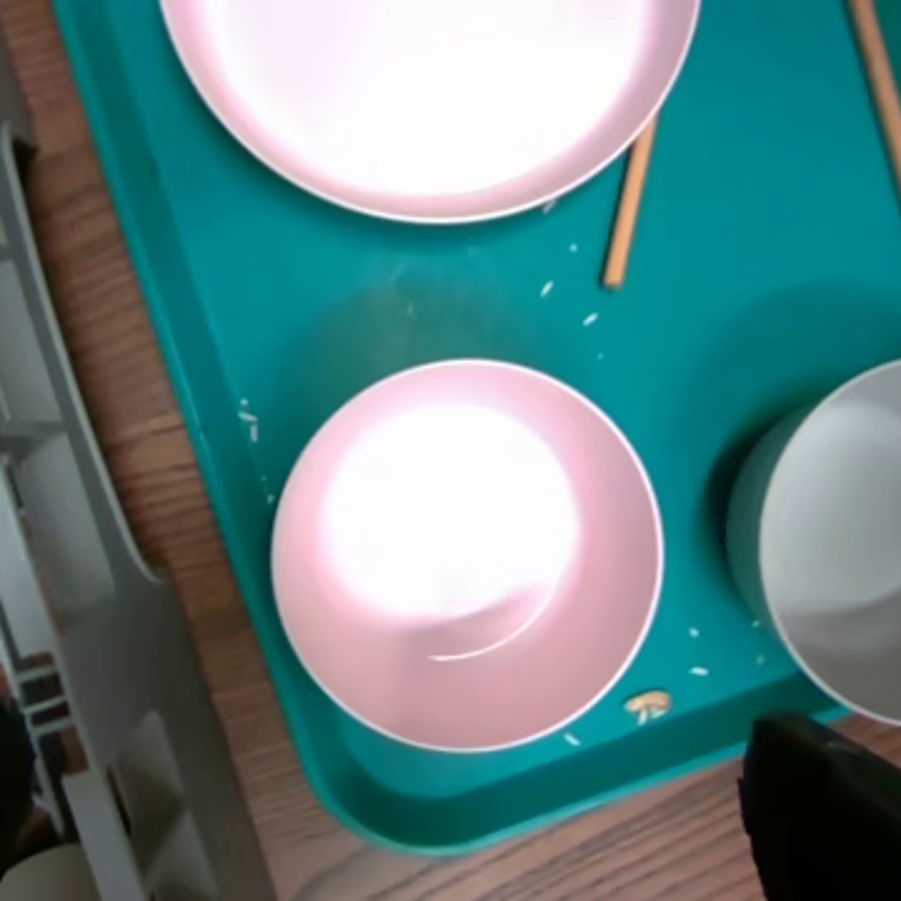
Of the white-pink plate seen at (434, 111) and the bowl seen at (469, 534), the object located farther from the end-effector's fingertips is the white-pink plate.
In the image, the sideways direction away from the tray seen at (306, 296) for the gripper is right.
Considering only the image's vertical axis, the way the white-pink plate seen at (434, 111) lies from the tray seen at (306, 296) is up.
